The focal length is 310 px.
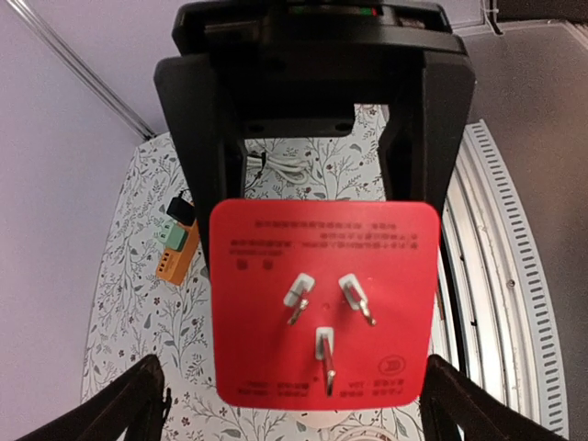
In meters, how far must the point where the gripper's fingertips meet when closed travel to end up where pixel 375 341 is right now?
0.034

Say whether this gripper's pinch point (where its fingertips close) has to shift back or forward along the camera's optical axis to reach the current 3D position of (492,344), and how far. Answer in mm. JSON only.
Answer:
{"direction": "forward", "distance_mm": 219}

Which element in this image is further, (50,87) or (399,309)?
(50,87)

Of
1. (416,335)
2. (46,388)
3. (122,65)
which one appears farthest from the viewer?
(122,65)

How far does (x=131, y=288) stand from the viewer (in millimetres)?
597

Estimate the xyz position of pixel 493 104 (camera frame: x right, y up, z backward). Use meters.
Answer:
(0.369, 0.203, -0.465)

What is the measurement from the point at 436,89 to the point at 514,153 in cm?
45.8

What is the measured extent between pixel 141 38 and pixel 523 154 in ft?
2.792

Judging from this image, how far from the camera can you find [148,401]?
80 millimetres

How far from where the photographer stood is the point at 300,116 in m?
0.128

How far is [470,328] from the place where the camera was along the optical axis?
333 mm

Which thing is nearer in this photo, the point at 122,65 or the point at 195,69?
the point at 195,69

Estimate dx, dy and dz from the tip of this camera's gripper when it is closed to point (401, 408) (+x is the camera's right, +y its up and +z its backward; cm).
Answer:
(13.6, -18.6, -22.9)

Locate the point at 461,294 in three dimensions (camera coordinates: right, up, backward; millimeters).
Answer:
(221, -102, -358)

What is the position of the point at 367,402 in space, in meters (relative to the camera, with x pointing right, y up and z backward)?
(0.022, -0.053, -0.077)

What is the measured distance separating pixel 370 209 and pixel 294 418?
399mm

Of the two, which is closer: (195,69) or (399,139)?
(195,69)

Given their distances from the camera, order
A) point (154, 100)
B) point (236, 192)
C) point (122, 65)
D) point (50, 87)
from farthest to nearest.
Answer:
point (154, 100) > point (122, 65) > point (50, 87) > point (236, 192)

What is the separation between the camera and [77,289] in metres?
0.600

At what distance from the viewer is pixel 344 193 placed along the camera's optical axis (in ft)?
1.649

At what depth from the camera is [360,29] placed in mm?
85

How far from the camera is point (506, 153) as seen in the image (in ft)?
1.366

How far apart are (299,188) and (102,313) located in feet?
1.708

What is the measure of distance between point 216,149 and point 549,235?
1.505ft

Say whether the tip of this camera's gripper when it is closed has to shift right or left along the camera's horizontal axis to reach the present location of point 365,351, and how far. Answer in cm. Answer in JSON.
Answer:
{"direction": "right", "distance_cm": 1.9}

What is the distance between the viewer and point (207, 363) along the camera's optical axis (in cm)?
45.3

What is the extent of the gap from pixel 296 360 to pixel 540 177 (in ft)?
1.621
